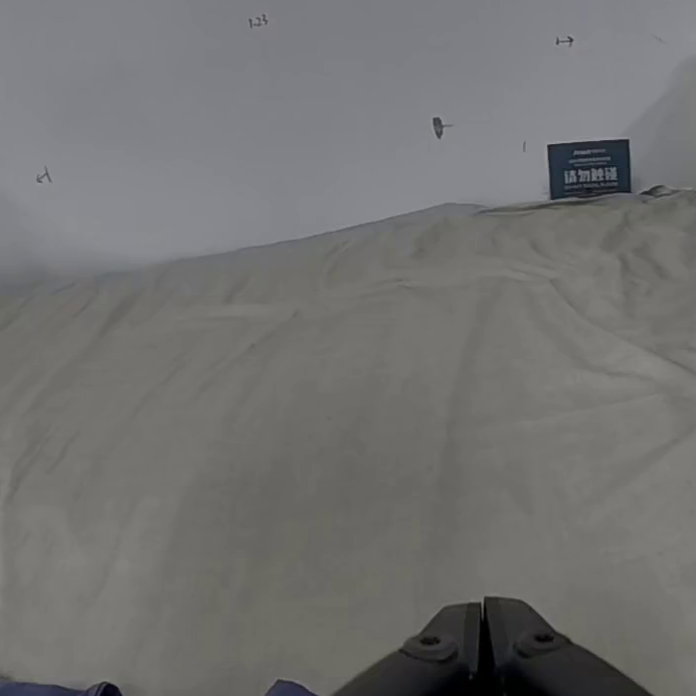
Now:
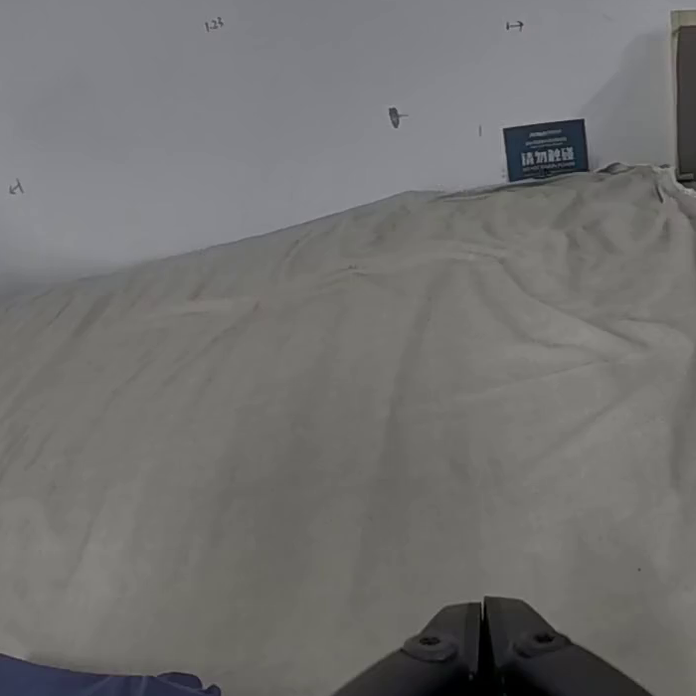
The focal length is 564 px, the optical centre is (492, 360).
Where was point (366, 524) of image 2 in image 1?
[425, 555]
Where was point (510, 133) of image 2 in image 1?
[554, 150]
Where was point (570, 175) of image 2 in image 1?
[613, 195]
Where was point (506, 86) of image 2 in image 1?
[553, 103]
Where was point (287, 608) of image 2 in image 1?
[342, 641]
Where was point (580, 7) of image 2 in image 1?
[630, 26]
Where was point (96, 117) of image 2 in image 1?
[132, 110]
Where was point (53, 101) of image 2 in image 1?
[87, 91]
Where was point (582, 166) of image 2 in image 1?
[624, 187]
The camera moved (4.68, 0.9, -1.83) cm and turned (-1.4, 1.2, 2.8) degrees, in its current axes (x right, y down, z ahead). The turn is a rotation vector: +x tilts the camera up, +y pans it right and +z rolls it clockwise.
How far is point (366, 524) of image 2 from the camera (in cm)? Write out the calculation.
Match in image 1: (425, 555)
Lens distortion: too large to triangulate
Depth by eye ≈ 41.8 cm
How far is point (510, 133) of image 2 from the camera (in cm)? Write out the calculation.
Match in image 1: (554, 150)
Lens distortion: too large to triangulate
Depth by eye ≈ 113.8 cm
